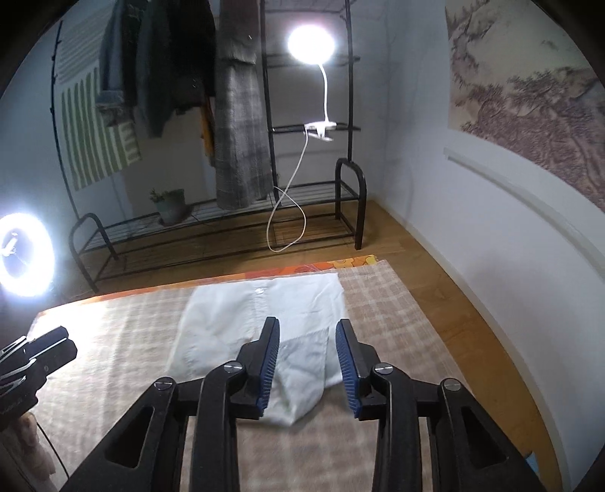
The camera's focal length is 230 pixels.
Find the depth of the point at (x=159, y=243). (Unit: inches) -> 49 inches
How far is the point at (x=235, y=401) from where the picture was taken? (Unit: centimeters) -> 6 centimeters
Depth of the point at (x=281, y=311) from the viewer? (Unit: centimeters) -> 43 centimeters
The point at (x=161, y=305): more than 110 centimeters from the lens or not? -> No
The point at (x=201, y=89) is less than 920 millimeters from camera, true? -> Yes
